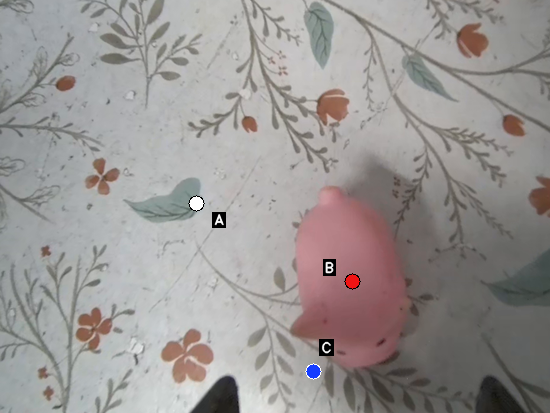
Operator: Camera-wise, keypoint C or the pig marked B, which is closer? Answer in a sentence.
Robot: The nearer one is the pig marked B.
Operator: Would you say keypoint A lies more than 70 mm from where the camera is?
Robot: yes
